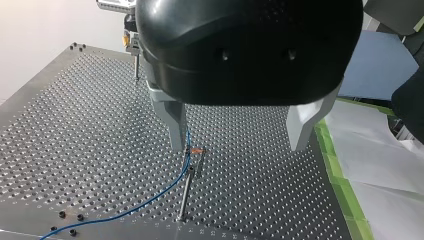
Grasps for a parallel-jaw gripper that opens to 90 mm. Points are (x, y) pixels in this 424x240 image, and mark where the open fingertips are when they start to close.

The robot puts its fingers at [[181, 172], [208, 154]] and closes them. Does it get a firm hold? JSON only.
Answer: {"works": true}

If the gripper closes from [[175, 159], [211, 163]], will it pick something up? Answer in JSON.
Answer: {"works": true}

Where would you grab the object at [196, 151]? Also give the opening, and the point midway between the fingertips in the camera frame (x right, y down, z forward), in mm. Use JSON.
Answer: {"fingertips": [[171, 163], [215, 167]], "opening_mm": 71, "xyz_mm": [-34, 57, 485]}

